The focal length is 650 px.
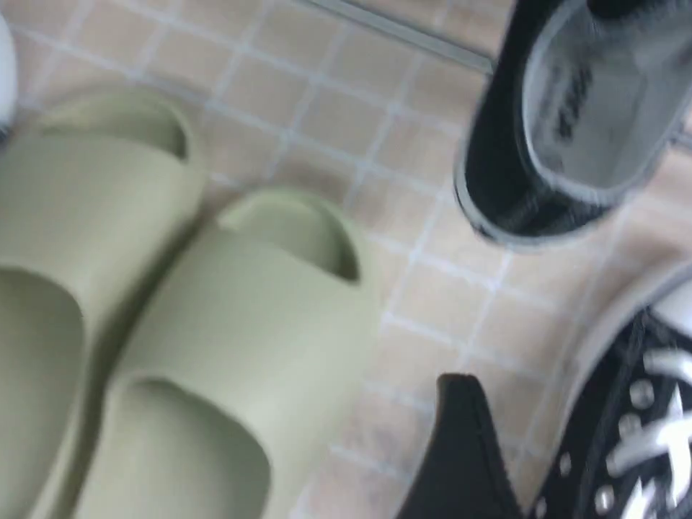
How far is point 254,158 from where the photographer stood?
36.2cm

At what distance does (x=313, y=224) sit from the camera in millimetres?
344

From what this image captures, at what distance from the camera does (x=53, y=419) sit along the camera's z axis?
0.337 meters

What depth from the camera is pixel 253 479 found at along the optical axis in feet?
1.031

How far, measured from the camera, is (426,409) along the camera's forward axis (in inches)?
13.44

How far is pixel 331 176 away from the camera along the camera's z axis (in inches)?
14.19

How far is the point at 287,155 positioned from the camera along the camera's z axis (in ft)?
1.186

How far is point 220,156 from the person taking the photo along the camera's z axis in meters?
0.362

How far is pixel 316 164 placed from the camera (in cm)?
36.1
